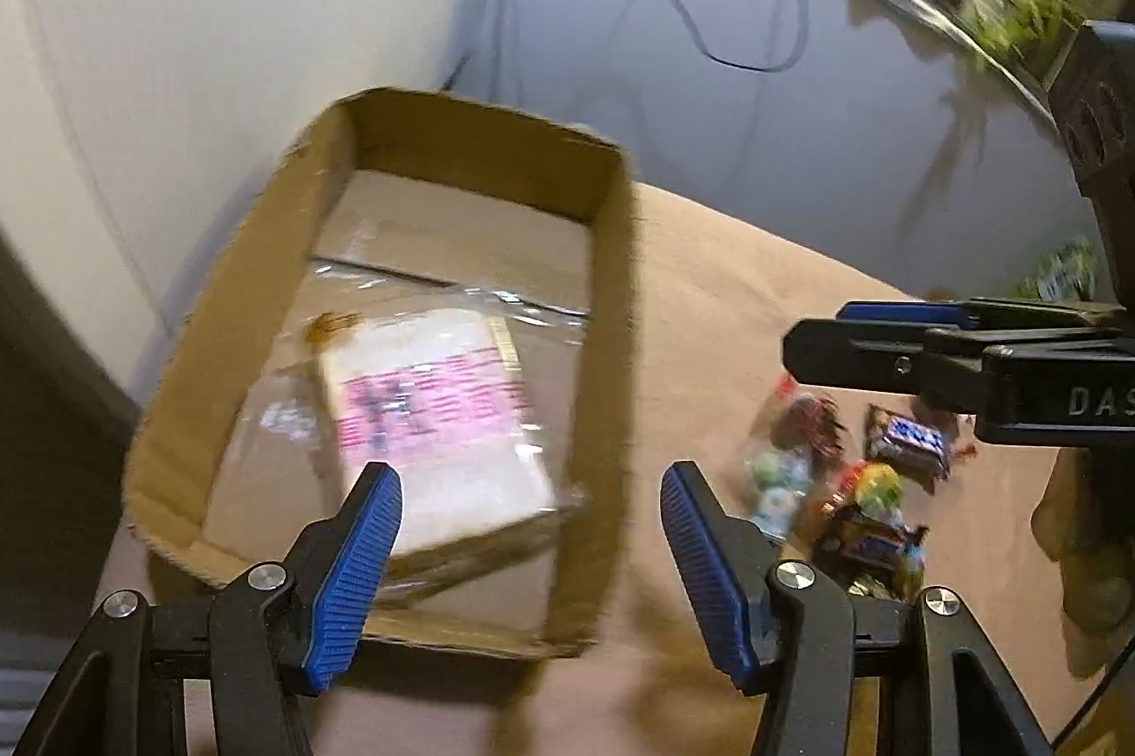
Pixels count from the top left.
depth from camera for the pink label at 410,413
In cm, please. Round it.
20cm.

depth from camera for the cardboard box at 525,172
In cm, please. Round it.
31cm.

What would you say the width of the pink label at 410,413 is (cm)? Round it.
4cm.

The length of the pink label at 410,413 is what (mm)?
72mm.

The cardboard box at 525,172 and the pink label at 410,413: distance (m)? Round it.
0.18m.

